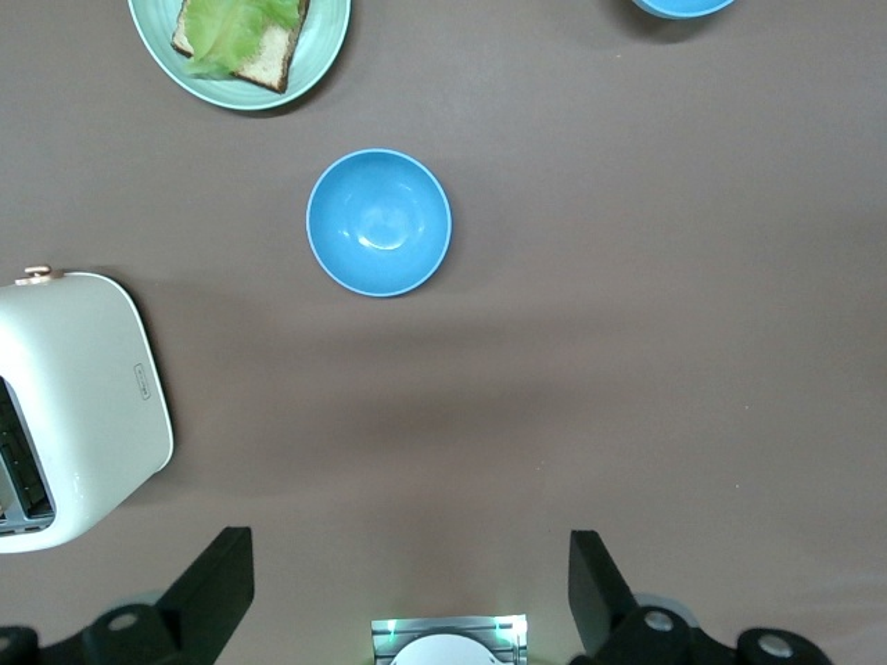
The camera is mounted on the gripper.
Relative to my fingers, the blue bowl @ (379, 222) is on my left.
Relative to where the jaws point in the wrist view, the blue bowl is 145 millimeters up.
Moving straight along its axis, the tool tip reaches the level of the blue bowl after 386 millimeters.
